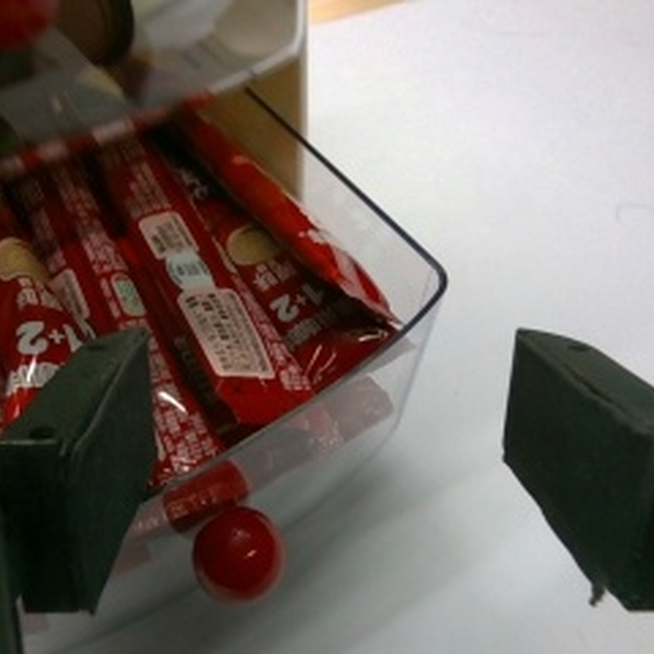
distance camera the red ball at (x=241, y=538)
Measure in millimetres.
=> Around 114 millimetres.
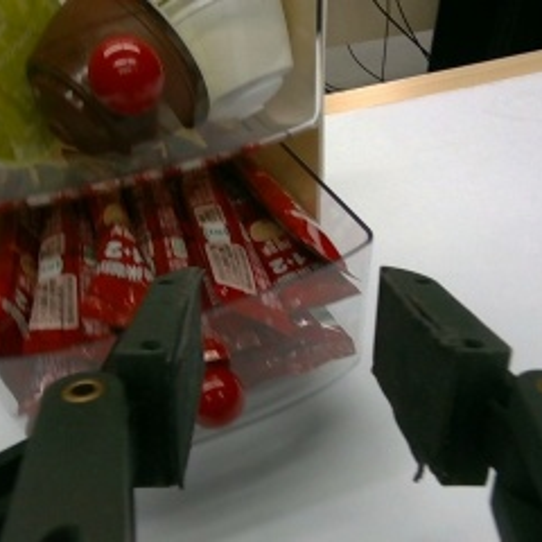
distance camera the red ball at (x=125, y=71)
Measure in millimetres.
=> Around 110 millimetres.
